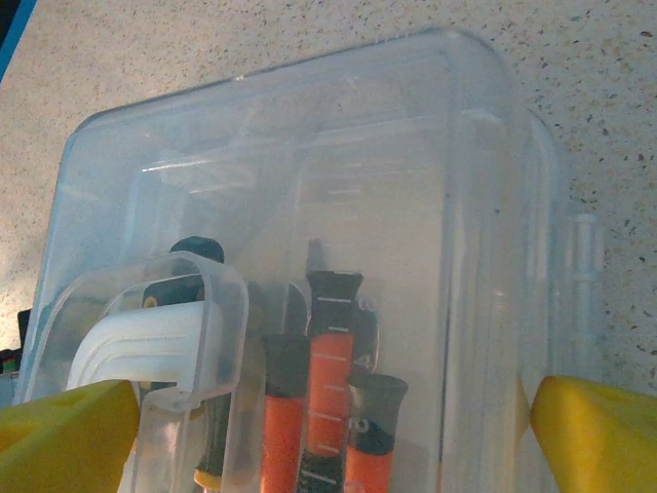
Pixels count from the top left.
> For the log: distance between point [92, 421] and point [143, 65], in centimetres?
~34.8 cm
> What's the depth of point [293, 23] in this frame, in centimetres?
~26.4 cm
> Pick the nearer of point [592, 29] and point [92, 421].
point [92, 421]
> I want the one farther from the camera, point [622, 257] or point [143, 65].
point [143, 65]
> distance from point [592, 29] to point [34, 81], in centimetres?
~52.8 cm
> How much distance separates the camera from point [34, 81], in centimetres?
~44.3 cm
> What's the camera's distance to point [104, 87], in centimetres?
~36.8 cm
